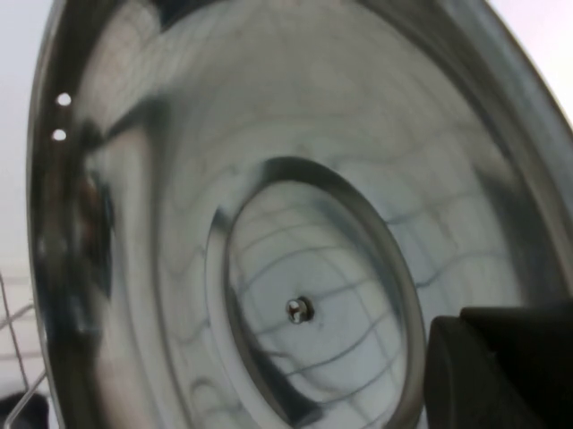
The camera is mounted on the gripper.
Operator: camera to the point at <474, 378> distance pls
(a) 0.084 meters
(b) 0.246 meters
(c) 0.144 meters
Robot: (a) 0.084 meters
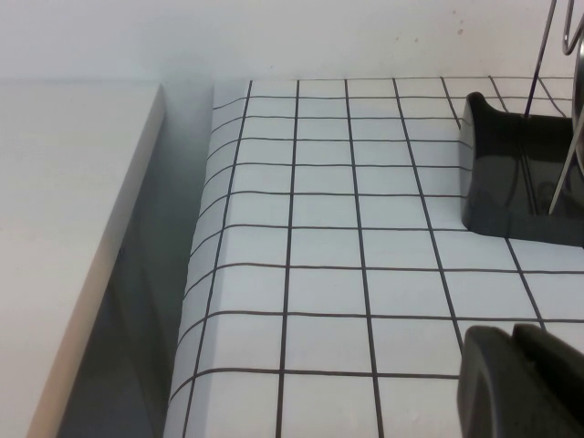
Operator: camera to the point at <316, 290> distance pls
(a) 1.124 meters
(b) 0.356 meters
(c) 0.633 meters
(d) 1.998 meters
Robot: (b) 0.356 meters
